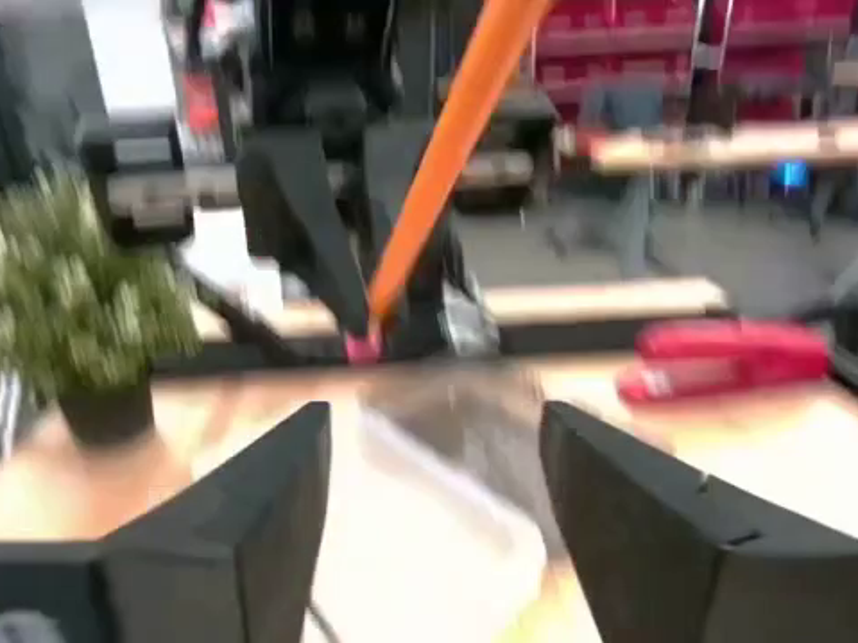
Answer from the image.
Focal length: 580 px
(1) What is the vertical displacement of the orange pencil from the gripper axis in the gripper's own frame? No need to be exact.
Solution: Up: 5 cm.
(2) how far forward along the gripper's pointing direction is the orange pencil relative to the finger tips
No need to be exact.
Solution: 1 cm.
